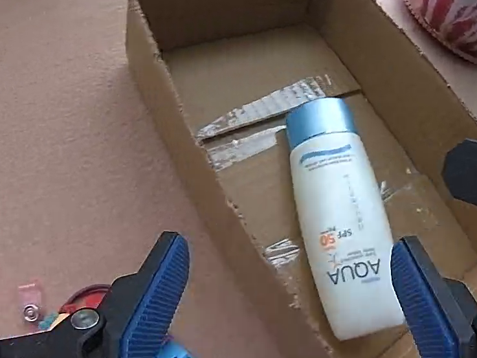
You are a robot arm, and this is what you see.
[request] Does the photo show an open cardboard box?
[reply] yes
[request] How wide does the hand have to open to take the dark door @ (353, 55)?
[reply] no dark door in view
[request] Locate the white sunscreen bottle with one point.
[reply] (343, 224)
